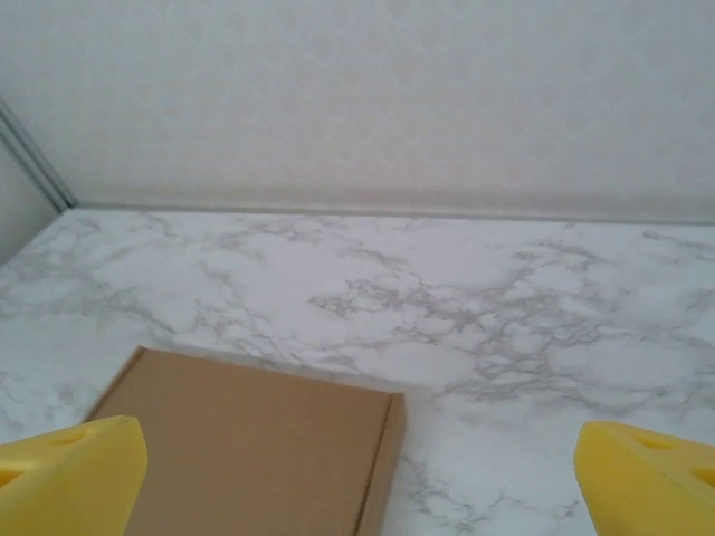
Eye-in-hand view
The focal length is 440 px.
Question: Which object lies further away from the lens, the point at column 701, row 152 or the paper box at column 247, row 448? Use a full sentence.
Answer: Comparing the paper box at column 247, row 448 and the point at column 701, row 152, the more distant object is the point at column 701, row 152.

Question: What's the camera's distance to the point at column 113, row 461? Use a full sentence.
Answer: The distance from the camera to the point at column 113, row 461 is 0.083 metres.

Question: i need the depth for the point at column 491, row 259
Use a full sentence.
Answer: The point at column 491, row 259 sits 0.534 metres from the camera.

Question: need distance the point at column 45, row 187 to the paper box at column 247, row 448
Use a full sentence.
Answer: From the point at column 45, row 187 to the paper box at column 247, row 448 it is 0.729 metres.

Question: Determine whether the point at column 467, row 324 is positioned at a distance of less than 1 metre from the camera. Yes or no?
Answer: yes

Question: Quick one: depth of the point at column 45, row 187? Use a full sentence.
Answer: The point at column 45, row 187 sits 0.810 metres from the camera.

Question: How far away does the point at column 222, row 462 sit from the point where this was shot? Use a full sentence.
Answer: From where the picture was taken, the point at column 222, row 462 is about 0.357 metres away.

